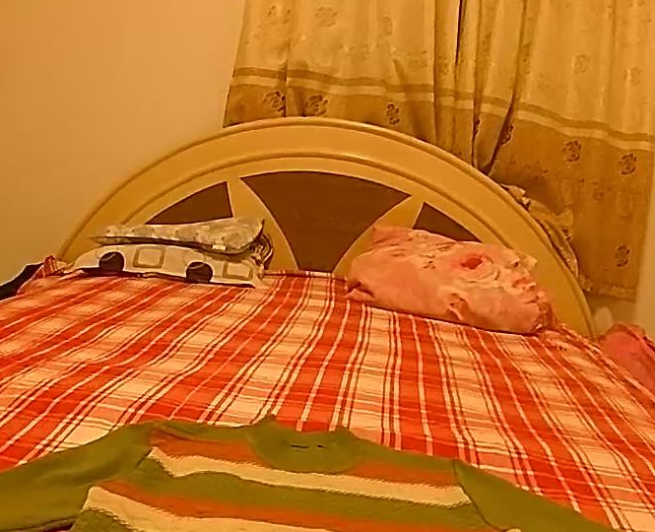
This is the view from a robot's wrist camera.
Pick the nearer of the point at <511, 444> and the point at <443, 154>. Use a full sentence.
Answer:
In this photo, of the point at <511, 444> and the point at <443, 154>, the one closer to the camera is the point at <511, 444>.
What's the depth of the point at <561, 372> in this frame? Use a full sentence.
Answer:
The range from the camera to the point at <561, 372> is 1192 mm.
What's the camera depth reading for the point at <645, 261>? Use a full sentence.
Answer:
Relative to the camera, the point at <645, 261> sits at a depth of 1955 mm.
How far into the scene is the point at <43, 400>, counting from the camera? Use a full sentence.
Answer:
The point at <43, 400> appears at a camera distance of 728 mm.
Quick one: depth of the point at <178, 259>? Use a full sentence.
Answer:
Measured from the camera, the point at <178, 259> is 1765 mm away.
